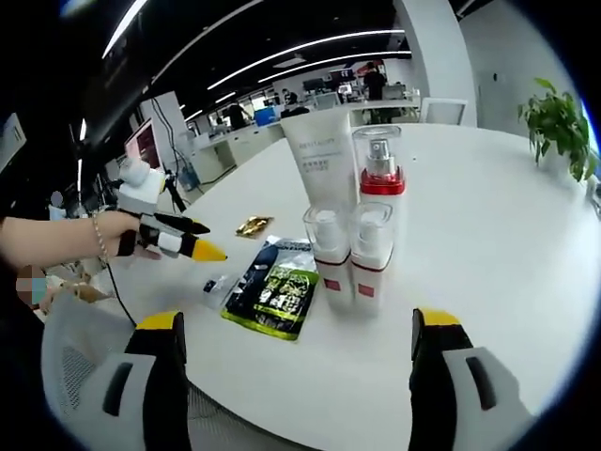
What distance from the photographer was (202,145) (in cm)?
320.6

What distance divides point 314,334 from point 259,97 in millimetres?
6151

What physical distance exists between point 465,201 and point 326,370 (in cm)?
36.0

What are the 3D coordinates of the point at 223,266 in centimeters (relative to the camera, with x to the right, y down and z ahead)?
(-12.8, 6.9, 32.3)

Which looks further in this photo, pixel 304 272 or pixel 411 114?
pixel 411 114

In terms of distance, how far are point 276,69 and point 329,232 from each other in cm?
600.2

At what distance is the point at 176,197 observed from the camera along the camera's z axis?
79.0 cm

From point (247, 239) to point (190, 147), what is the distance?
3895 millimetres

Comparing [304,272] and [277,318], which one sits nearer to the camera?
[277,318]

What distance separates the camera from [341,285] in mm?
167

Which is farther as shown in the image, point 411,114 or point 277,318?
point 411,114

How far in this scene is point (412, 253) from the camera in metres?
0.233

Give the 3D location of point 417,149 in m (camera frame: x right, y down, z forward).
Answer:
(0.377, -0.242, 0.513)

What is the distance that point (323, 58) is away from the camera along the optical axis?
3944 millimetres

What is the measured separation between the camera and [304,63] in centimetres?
415.9

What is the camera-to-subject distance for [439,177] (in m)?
0.358

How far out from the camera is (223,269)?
1.037ft

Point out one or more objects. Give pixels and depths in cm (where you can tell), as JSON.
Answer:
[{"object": "table", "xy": [488, 235]}, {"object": "small sachet", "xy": [218, 287], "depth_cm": 28.5}]
